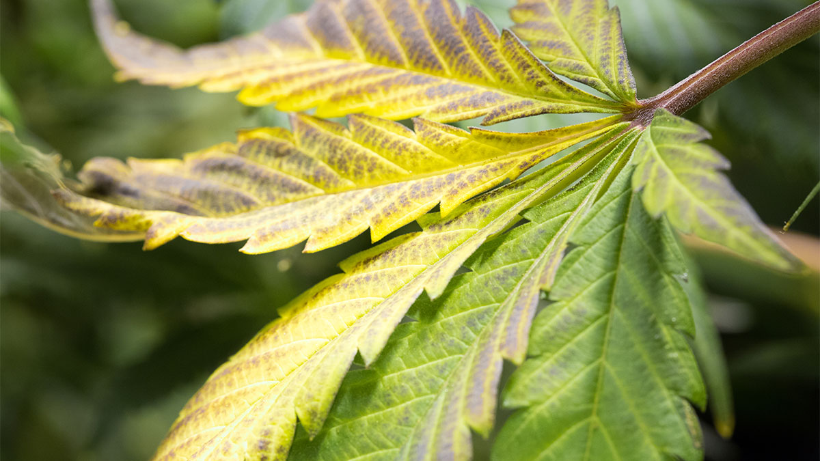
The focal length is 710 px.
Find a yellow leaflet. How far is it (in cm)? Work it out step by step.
Position in the image: (310, 180)
Opposite edges: (72, 209), (613, 123)
Size in the image = √((613 - 72)² + (209 - 123)²) = 548 px
Physical size ≈ 9.6 cm
Depth = focal length × physical size / size in the image = 710 × 9.6 / 548 = 12.4 cm
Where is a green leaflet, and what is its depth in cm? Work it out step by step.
Position in the image: (454, 347)
Opposite edges: (350, 458), (633, 134)
Size in the image = √((633 - 350)² + (458 - 134)²) = 430 px
Physical size ≈ 6.6 cm
Depth = focal length × physical size / size in the image = 710 × 6.6 / 430 = 10.9 cm
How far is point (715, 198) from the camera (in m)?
0.09
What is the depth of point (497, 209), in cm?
11.4
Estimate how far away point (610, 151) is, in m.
0.12
